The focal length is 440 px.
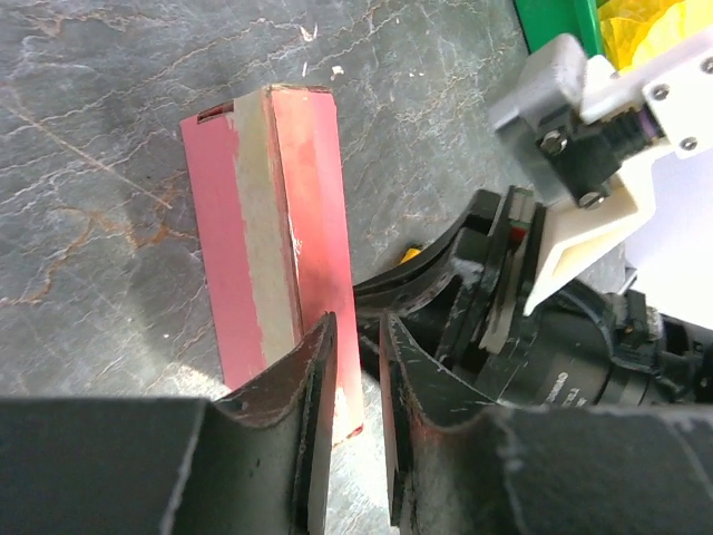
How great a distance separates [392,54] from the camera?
0.896ft

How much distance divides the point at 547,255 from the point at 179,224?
0.499ft

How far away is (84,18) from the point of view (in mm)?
161

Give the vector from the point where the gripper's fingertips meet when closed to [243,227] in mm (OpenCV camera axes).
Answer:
(-42, -35, 14)

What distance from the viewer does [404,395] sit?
0.279ft

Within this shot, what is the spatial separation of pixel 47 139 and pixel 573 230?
0.182m

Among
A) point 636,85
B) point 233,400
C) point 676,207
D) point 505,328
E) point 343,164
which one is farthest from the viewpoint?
point 676,207

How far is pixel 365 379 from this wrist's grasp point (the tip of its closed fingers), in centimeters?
15.1

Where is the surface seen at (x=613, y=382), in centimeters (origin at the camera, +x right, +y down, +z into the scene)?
(9.0, 4.1, 15.5)

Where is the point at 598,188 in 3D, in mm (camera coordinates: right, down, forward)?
(63, -21, 116)

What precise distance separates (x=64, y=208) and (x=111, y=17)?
76 millimetres

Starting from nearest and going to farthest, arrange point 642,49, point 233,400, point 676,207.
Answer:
point 233,400 → point 642,49 → point 676,207

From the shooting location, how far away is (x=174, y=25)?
18.3 cm

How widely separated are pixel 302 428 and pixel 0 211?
14.8 centimetres

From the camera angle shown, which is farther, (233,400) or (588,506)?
(233,400)

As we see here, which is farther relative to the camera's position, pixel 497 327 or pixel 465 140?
pixel 465 140

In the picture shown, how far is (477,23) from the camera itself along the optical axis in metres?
0.331

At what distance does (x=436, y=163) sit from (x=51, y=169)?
9.13 inches

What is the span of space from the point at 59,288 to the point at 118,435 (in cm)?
16.5

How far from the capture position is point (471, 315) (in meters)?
0.155

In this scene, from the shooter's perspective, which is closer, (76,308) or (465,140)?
(76,308)

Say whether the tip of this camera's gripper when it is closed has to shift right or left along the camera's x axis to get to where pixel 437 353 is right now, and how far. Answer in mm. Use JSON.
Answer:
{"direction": "right", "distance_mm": 31}

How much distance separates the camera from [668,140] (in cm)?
10.3

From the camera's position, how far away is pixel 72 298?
169mm

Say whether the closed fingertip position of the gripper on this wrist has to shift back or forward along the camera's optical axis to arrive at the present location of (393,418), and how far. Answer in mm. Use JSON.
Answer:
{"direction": "back", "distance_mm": 52}

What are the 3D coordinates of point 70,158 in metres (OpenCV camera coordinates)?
(-0.111, -0.041, 0.163)

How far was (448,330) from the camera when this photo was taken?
6.40 inches
